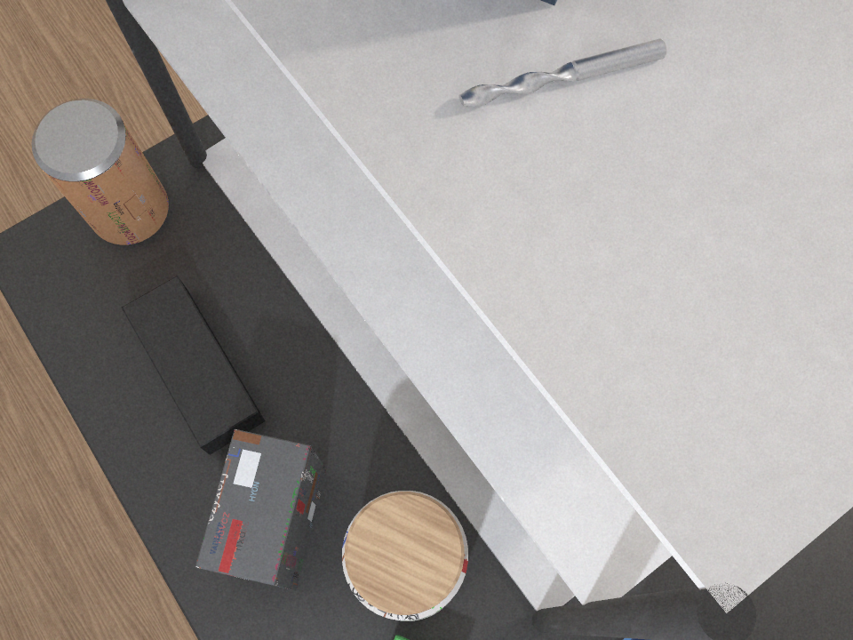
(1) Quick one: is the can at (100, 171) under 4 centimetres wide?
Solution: No
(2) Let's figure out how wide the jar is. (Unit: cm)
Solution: 7.7
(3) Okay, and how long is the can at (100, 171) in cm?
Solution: 12.9
